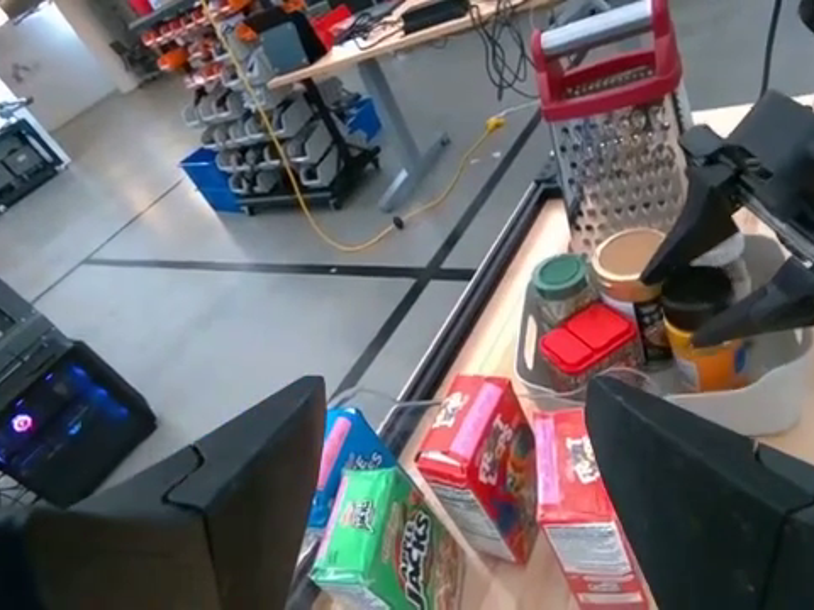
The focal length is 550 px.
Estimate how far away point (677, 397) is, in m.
0.381
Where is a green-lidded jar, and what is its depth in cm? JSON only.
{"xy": [562, 273], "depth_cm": 44.0}
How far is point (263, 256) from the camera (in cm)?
322.9
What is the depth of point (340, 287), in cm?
261.5
